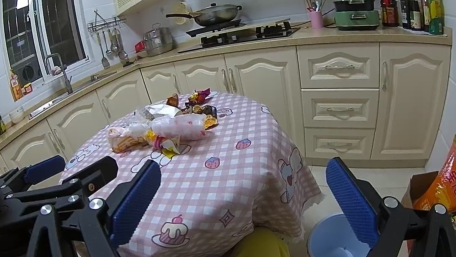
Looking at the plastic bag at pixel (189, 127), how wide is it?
roughly 4.1 centimeters
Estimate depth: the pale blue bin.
About 61.5 centimeters from the camera.
